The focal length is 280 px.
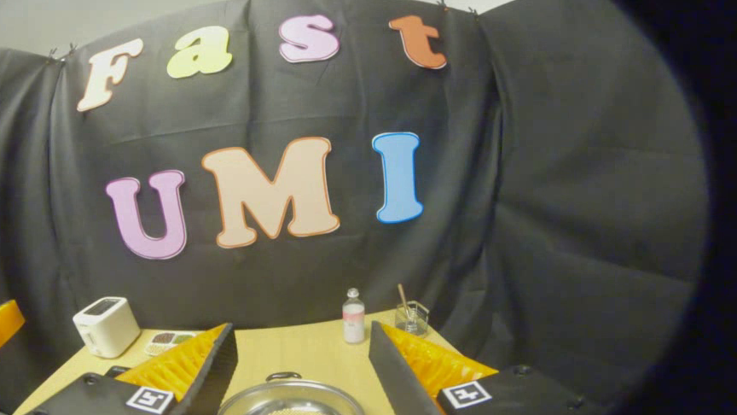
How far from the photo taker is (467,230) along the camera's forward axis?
967 millimetres

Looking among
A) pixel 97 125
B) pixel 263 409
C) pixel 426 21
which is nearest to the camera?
pixel 263 409

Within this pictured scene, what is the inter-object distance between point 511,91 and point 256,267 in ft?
3.801

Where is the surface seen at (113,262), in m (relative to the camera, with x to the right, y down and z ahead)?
(-0.753, 0.191, 0.538)

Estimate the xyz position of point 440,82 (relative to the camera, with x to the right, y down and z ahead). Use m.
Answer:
(0.297, -0.520, 0.907)

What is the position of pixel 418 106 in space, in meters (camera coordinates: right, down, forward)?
(0.188, -0.388, 0.878)

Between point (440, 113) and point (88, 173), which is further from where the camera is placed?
point (440, 113)

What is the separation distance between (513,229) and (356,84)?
2.509 ft

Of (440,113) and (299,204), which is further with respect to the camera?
(440,113)

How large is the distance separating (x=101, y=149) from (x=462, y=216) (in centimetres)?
123.2

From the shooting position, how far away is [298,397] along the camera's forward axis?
0.414 metres

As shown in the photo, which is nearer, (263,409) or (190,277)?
(263,409)

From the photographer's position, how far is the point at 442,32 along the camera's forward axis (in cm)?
88.9

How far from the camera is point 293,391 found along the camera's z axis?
41.8 cm

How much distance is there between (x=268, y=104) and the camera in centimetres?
71.6

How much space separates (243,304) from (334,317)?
30.5 cm

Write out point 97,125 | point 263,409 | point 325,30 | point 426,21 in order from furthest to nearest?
point 426,21, point 325,30, point 97,125, point 263,409

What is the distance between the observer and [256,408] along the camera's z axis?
0.365 metres

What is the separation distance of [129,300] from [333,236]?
2.345ft

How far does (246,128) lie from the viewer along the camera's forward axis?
69.9cm

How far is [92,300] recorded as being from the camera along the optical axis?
493 millimetres

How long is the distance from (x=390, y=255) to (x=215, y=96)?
792 mm

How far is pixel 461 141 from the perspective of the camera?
914mm
